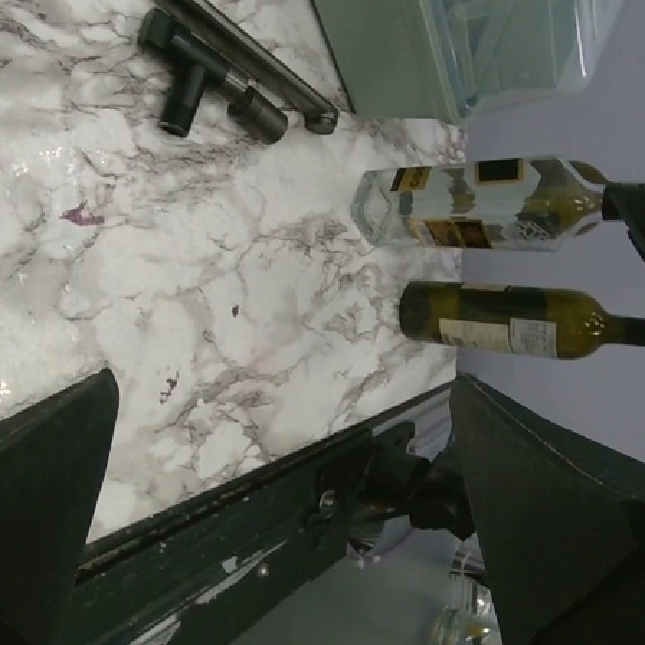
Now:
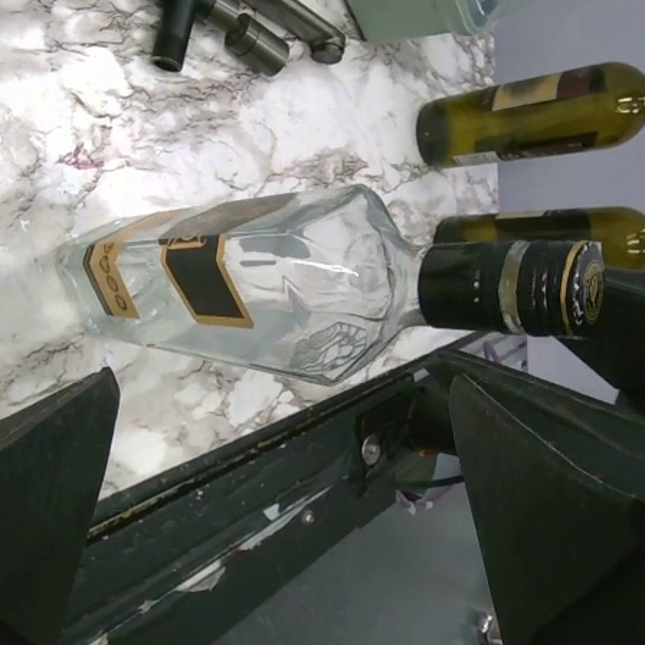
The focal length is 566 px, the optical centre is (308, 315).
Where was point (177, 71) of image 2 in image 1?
[183, 136]
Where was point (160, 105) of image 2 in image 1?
[163, 167]
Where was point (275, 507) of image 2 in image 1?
[233, 560]
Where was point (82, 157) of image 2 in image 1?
[85, 214]
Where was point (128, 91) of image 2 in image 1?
[134, 152]
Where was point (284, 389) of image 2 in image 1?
[252, 443]
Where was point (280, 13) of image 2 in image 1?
[279, 85]
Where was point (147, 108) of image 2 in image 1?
[150, 169]
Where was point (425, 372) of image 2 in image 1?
[383, 427]
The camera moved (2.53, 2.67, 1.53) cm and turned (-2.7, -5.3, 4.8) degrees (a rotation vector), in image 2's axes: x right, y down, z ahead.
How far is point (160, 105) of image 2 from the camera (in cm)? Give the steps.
Same point in image 1: (163, 167)
Lens distortion: small
Corrected for the turn = (163, 167) rotated by (2.7, 5.3, -4.8) degrees = (203, 152)
Parallax in y = 152 - 105 = 47 px
Pixels from centre = 152 - 315 = -163 px
Depth = (focal length * move down - pixels from centre * move ahead) / parallax = (566 * 2.67 - (-163) * 1.53) / 47 = (1511.22 - (-249.39)) / 47 = 1760.61 / 47 = 37.5 cm
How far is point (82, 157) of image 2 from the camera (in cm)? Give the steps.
Same point in image 1: (85, 214)
Lens distortion: small
Corrected for the turn = (85, 214) rotated by (2.7, 5.3, -4.8) degrees = (133, 206)
Parallax in x = 133 - 82 = 51 px
Pixels from centre = 133 - 308 = -175 px
Depth = (focal length * move right - pixels from centre * move ahead) / parallax = (566 * 2.53 - (-175) * 1.53) / 51 = (1431.98 - (-267.75)) / 51 = 1699.73 / 51 = 33.3 cm
